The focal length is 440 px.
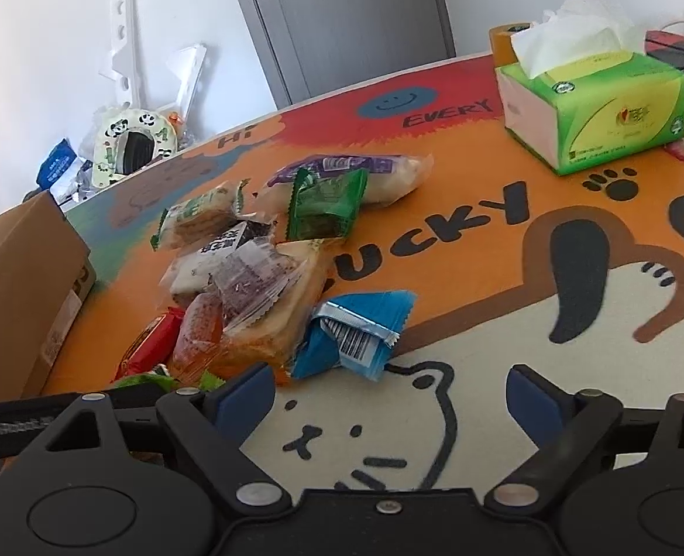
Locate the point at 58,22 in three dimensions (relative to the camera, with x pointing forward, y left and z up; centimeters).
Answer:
(145.5, 135.6, 114.9)

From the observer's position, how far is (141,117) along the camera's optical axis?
1.532 metres

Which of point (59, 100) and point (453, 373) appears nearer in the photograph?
point (453, 373)

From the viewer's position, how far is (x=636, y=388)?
0.495 ft

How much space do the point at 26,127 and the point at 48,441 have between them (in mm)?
2422

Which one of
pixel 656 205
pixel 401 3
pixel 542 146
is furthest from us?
pixel 401 3

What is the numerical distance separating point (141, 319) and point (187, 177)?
25.5 centimetres

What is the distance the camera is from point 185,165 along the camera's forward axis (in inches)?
21.34

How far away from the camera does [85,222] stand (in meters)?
0.529

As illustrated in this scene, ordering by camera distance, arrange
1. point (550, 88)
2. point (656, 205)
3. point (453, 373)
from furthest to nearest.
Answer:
point (550, 88) → point (656, 205) → point (453, 373)

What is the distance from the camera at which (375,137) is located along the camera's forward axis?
1.350 ft

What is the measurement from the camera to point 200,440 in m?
0.074

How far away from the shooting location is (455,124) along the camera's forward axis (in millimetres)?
387

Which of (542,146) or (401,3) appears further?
(401,3)

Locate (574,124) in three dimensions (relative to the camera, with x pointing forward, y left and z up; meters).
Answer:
(0.244, -0.150, 0.100)

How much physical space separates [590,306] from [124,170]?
187.3 centimetres

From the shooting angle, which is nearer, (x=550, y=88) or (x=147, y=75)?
(x=550, y=88)

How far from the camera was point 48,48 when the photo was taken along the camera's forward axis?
59.71 inches

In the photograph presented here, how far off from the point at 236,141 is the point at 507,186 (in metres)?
0.377

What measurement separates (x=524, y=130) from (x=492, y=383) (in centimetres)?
21.5

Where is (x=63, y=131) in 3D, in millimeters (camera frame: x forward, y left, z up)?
(1784, 1416, 708)

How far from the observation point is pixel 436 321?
218 mm

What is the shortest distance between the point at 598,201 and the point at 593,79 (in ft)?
0.280
